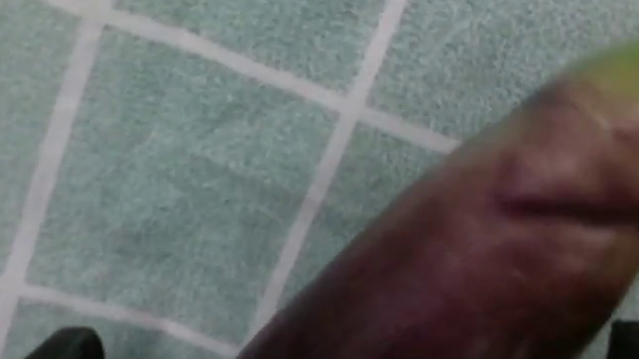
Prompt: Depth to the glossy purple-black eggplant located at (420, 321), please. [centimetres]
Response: 11

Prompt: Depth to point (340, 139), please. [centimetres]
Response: 14

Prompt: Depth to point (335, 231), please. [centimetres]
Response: 15

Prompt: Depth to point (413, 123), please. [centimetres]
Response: 14

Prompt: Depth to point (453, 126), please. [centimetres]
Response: 14

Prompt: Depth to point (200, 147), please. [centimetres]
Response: 14

